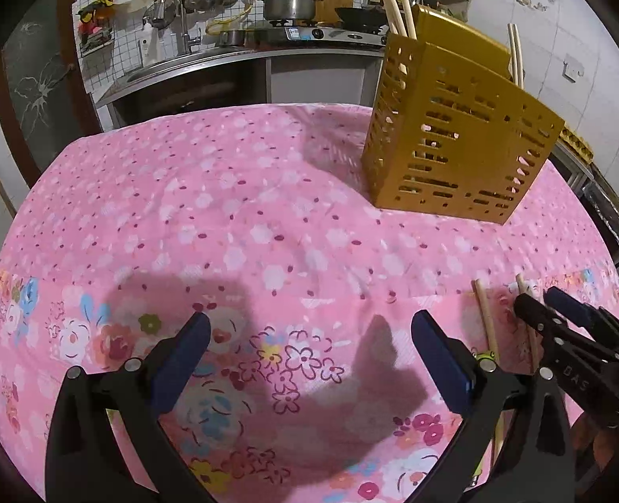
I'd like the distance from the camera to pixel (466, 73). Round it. 9 cm.
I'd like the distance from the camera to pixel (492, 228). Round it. 18 cm.
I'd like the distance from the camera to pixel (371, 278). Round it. 15 cm.
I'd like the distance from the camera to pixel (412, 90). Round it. 11 cm.
